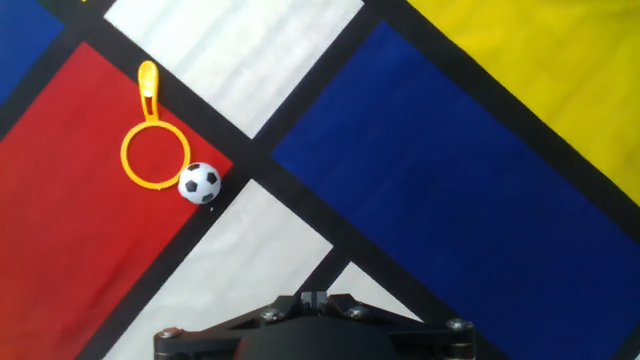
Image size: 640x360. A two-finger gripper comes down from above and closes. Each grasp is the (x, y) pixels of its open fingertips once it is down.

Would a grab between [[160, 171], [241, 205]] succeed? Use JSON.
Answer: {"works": true}

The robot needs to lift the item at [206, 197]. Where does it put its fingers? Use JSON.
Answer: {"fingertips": [[196, 151], [211, 213]]}

